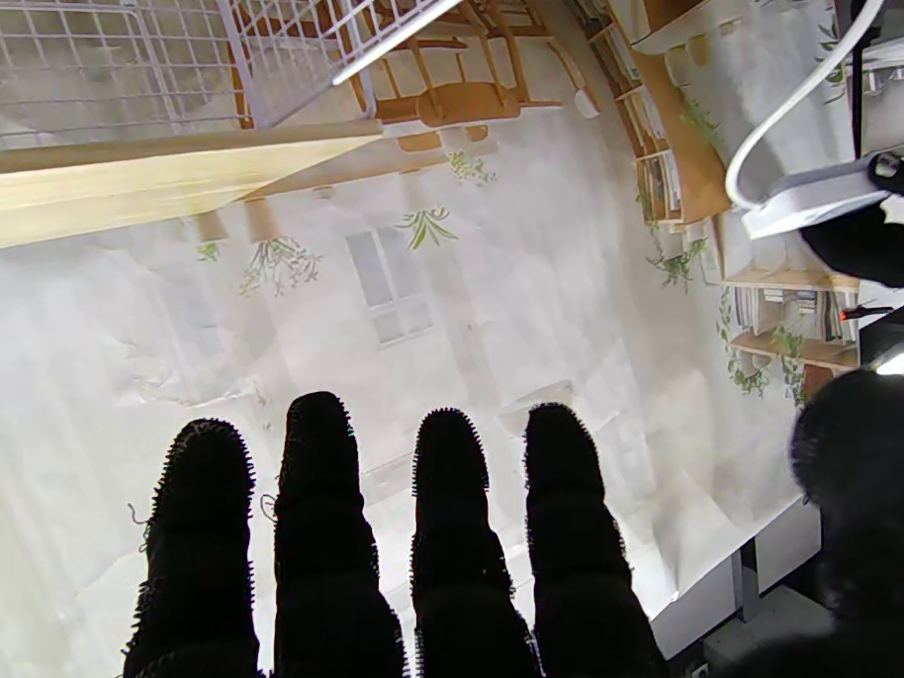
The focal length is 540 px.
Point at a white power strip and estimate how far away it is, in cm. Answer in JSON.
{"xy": [813, 196], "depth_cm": 39.3}
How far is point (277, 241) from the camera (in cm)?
64.8
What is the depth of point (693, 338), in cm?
102.8
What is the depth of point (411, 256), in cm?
72.9
